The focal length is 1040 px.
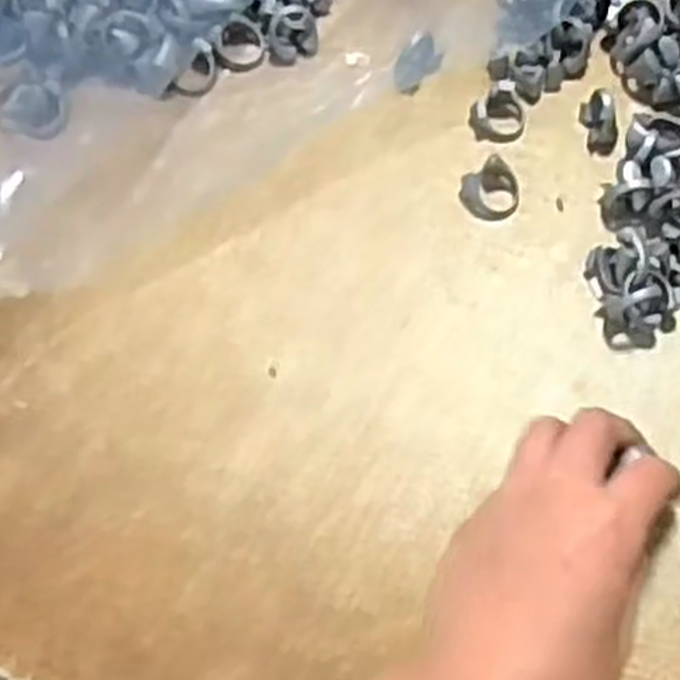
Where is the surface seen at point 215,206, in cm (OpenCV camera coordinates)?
(-5.2, -5.7, 45.1)

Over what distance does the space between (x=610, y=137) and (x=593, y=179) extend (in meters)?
0.020

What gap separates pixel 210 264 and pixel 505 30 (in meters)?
0.173

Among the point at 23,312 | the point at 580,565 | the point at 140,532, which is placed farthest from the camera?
the point at 23,312

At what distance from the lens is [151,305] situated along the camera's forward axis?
436 millimetres

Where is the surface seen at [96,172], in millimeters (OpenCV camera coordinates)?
(-102, -71, 458)

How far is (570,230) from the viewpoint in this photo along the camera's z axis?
0.438 metres

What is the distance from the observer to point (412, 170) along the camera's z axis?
453mm

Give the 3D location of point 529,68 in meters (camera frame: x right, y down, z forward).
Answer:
(0.086, -0.122, 0.461)

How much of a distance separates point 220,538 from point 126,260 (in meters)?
0.126

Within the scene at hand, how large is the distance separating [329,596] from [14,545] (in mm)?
118

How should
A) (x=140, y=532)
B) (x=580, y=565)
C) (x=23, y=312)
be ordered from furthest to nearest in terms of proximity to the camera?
(x=23, y=312) > (x=140, y=532) > (x=580, y=565)

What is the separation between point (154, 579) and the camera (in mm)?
388

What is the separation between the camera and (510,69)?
46.3 centimetres

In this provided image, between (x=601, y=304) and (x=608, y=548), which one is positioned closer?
(x=608, y=548)

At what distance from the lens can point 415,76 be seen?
1.528ft

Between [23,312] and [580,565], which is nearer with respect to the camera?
[580,565]

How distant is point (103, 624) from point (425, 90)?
0.260 meters

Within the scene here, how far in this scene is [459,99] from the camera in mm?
464

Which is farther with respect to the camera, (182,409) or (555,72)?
(555,72)

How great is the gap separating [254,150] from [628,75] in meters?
0.171

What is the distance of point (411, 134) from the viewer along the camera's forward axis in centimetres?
45.9

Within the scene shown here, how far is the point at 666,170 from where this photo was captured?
1.373 ft
